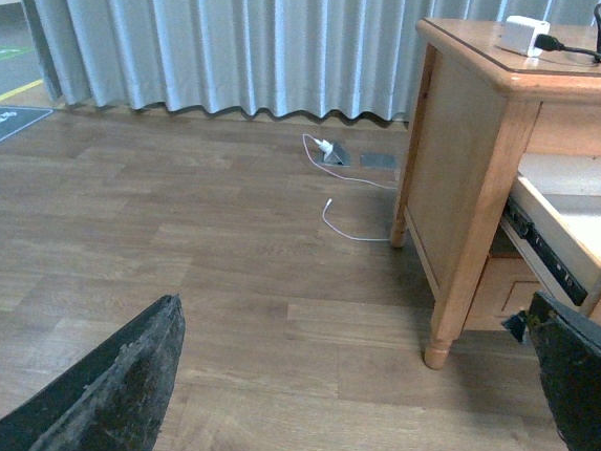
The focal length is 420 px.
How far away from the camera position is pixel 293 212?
1.141 m

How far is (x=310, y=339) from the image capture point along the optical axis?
2.549ft

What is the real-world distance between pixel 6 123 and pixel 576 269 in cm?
191.6

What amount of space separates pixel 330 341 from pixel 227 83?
1240 mm

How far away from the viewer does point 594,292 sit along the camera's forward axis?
14.19 inches

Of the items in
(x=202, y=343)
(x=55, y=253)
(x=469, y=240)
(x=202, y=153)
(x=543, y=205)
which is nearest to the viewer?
(x=543, y=205)

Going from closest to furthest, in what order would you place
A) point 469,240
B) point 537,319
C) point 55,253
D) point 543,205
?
1. point 537,319
2. point 543,205
3. point 469,240
4. point 55,253

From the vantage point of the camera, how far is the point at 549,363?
3.45 inches

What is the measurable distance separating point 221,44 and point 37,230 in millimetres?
954

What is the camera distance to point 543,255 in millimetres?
445

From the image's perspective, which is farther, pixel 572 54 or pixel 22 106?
pixel 22 106

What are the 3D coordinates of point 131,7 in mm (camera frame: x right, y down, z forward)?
(-616, -795, 1532)

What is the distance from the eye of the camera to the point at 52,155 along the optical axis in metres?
1.393

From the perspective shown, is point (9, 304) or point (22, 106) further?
point (22, 106)

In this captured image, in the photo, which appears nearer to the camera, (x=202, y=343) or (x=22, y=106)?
(x=202, y=343)

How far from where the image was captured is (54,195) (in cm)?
118.3

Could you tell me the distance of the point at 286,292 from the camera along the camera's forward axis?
0.884 meters

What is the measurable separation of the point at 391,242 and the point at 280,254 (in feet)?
0.893

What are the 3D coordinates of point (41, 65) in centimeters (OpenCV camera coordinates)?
(-103.0, -63.6, 167.3)

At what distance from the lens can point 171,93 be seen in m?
1.682

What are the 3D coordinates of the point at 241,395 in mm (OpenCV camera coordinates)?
(-95, 276, 675)

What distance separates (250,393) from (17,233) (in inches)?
29.80

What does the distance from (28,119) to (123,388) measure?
6.412 feet
